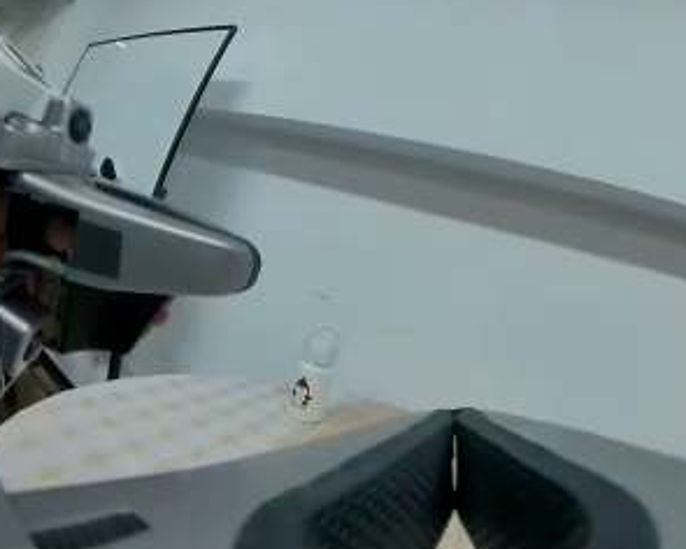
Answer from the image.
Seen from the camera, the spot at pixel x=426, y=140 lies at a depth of 889 millimeters.
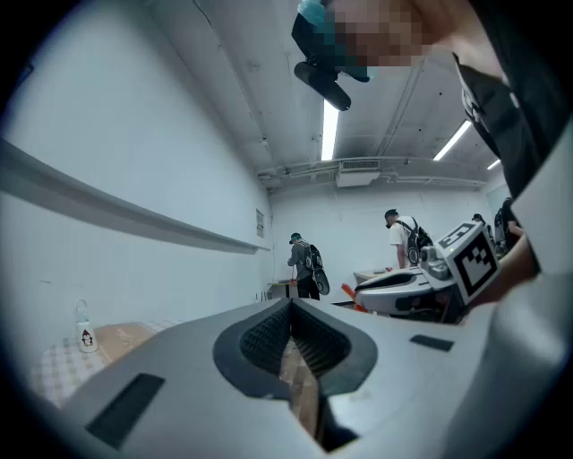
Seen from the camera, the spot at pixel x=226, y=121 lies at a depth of 1559 millimeters.
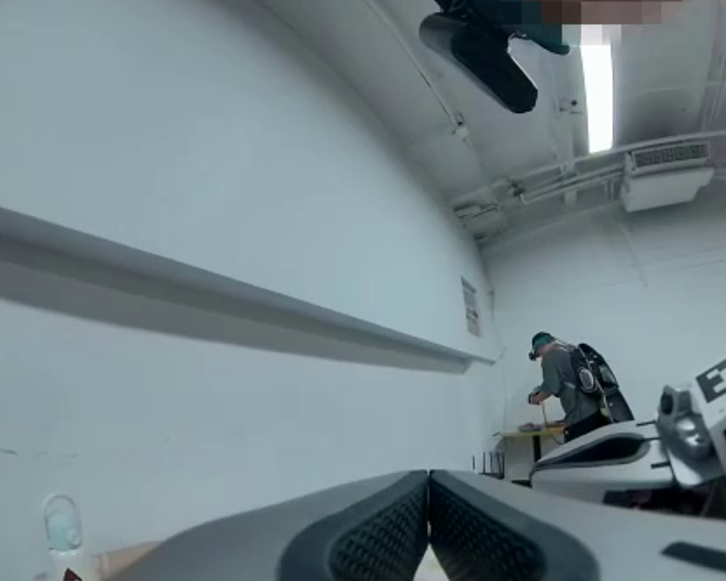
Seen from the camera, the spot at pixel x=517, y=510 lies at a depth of 51 millimeters.
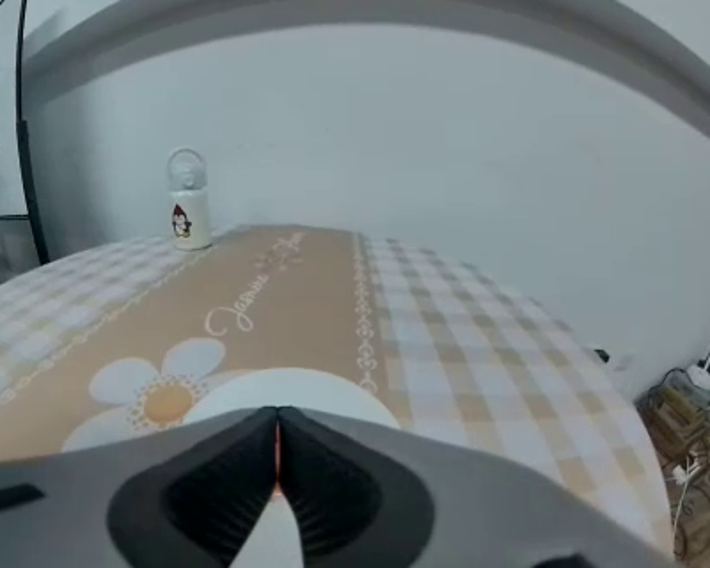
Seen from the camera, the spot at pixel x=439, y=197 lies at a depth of 733 millimeters.
